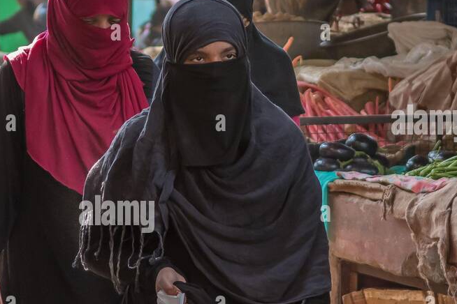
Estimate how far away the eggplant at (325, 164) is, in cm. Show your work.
Opposite edges: (314, 163), (340, 166)
Physical size: about 11.2 cm
Size in pixels = sqrt((340 - 314)^2 + (166 - 163)^2) = 26 px
Focal length: about 1160 px
Depth = focal length * physical size / size in pixels = 1160 * 11.2 / 26 = 499.7 cm
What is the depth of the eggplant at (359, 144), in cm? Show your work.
Opposite edges: (346, 138), (378, 151)
Physical size: about 14.8 cm
Size in pixels = sqrt((378 - 346)^2 + (151 - 138)^2) = 35 px
Depth = focal length * physical size / size in pixels = 1160 * 14.8 / 35 = 490.5 cm
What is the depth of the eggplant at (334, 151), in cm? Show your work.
Opposite edges: (318, 148), (355, 154)
Physical size: about 15.8 cm
Size in pixels = sqrt((355 - 318)^2 + (154 - 148)^2) = 37 px
Depth = focal length * physical size / size in pixels = 1160 * 15.8 / 37 = 495.4 cm
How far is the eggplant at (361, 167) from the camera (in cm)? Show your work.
Opposite edges: (344, 166), (379, 172)
Physical size: about 15.3 cm
Size in pixels = sqrt((379 - 344)^2 + (172 - 166)^2) = 36 px
Depth = focal length * physical size / size in pixels = 1160 * 15.3 / 36 = 493.0 cm
